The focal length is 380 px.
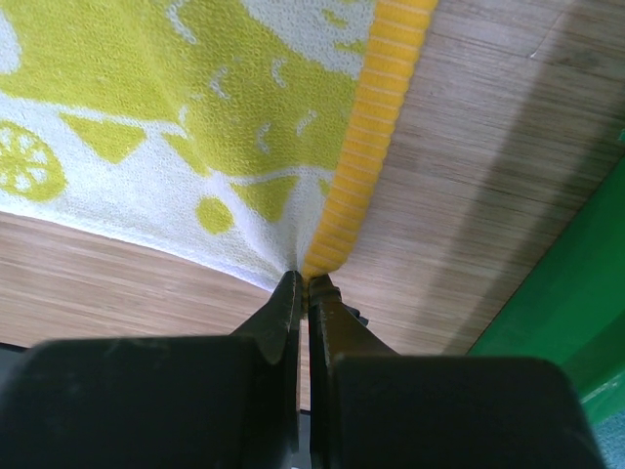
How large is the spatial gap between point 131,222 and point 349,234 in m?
0.09

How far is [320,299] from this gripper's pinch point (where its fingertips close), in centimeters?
3.9

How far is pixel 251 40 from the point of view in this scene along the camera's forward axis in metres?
0.10

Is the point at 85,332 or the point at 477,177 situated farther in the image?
the point at 85,332

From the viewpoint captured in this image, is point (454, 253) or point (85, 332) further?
point (85, 332)

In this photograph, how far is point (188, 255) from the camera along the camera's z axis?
0.16 metres

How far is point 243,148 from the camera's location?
0.12 meters

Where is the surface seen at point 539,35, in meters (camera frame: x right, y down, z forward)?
(0.056, -0.049, 0.093)

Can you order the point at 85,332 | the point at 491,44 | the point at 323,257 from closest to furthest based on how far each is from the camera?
1. the point at 491,44
2. the point at 323,257
3. the point at 85,332

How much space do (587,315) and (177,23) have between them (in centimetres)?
13.3

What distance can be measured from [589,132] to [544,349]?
66 mm

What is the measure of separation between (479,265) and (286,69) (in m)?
0.10

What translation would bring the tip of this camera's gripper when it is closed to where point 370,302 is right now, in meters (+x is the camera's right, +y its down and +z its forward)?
(0.028, 0.013, 0.022)

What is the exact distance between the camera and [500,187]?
0.12 m

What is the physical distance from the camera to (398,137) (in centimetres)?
11.7

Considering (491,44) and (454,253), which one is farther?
(454,253)

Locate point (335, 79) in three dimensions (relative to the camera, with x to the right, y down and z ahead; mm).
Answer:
(6, -43, 106)

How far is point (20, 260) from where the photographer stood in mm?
186

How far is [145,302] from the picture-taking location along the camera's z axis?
0.640ft

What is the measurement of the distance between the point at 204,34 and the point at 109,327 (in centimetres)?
18.2

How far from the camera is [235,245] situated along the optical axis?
14.9 centimetres

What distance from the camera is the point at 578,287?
4.40 inches

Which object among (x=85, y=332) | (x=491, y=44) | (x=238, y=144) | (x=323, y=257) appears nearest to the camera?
(x=491, y=44)

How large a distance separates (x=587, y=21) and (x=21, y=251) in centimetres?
23.2

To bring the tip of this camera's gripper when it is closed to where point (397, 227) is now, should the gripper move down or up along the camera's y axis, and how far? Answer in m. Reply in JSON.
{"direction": "up", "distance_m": 0.021}

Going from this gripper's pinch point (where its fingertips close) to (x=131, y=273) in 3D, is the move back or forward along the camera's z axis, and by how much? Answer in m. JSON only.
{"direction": "forward", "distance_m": 0.031}

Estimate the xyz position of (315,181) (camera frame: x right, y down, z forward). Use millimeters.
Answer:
(1, -17, 126)
